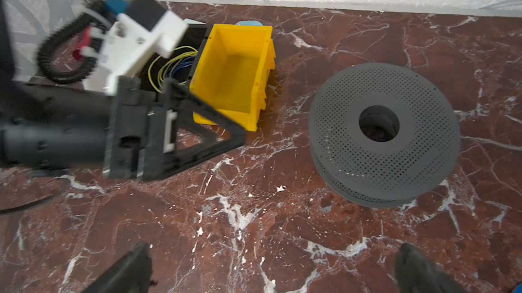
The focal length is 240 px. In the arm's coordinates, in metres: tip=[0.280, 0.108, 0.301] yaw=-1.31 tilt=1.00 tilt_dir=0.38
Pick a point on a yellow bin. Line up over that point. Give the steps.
Yellow bin: pixel (232, 76)
Where the gripper would land: (304, 260)
Offset right in the picture ~ -0.127 m
Offset up in the picture ~ 0.318 m
Picture right, in the arm's axes = (cos(yaw), sin(yaw)) = (cos(-1.31), sin(-1.31)) = (0.258, -0.966)
Picture up, in the arm's axes = (-sin(yaw), cos(yaw)) = (0.966, 0.258)
Move = offset right * picture right + offset up * picture up = -0.127 * (0.258, -0.966) + 0.318 * (0.966, 0.258) = (0.274, 0.205) m
Target = tip + move = (0.280, 0.108) + (0.274, 0.205) = (0.554, 0.313) m
Distance to move = sqrt(0.274**2 + 0.205**2) = 0.342 m
Already lined up (within 0.02 m)? 0.342 >= 0.02, so no
